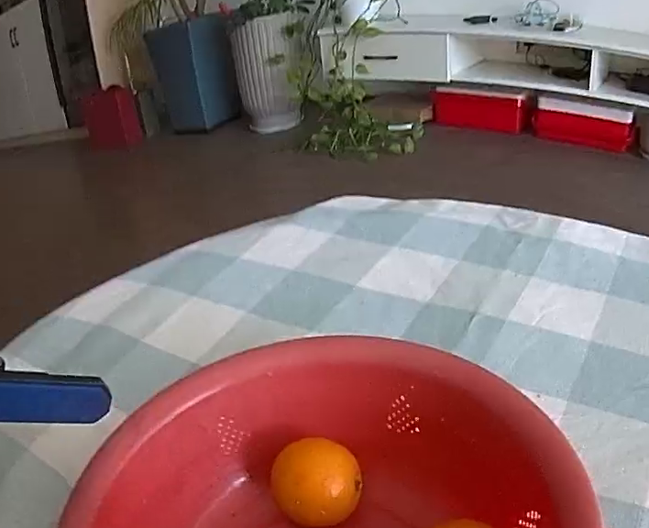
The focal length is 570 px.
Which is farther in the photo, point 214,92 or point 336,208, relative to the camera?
point 214,92

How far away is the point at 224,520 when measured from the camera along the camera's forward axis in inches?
9.12

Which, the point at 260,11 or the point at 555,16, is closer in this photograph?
the point at 555,16

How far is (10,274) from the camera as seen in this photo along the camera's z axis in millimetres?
1855

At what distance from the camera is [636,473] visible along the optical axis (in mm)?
217

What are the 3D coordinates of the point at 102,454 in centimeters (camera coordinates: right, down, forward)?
(-9.5, 7.1, 21.1)

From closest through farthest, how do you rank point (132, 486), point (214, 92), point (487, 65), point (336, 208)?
point (132, 486) → point (336, 208) → point (487, 65) → point (214, 92)

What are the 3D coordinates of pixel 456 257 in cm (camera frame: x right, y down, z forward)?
(9.5, -0.6, 40.0)

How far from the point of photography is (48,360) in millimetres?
376

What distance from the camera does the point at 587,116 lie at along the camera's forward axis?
177.7cm

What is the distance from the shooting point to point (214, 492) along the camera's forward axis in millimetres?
237

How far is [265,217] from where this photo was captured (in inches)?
67.15

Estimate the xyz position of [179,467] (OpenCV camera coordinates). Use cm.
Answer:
(-6.7, 8.4, 23.0)

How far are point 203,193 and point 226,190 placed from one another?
86mm

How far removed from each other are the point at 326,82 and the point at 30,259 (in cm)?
129.2

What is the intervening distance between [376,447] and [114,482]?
0.118 metres

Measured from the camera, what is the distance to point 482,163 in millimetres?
1786

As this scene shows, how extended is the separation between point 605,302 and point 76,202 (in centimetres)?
233.1

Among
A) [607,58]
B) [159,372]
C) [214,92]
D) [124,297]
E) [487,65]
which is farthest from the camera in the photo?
[214,92]

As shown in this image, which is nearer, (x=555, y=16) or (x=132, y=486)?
(x=132, y=486)

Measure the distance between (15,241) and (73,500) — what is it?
89.27 inches

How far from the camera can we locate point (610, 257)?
14.80 inches

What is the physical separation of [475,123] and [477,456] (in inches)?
78.99
